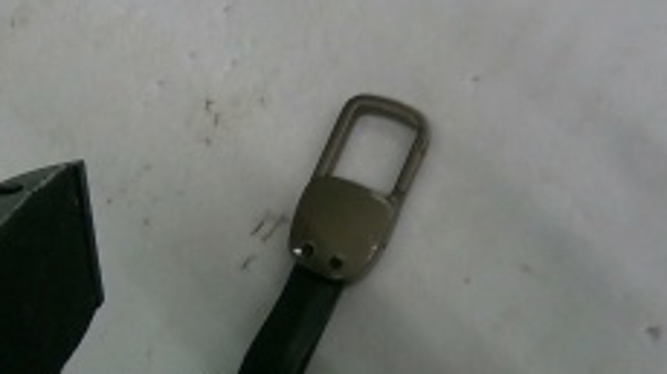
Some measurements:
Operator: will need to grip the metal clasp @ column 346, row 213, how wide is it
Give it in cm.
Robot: 2.0 cm.
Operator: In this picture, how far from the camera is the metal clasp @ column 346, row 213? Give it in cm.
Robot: 13.4 cm.
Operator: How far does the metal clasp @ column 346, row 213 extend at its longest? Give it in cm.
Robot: 4.3 cm.
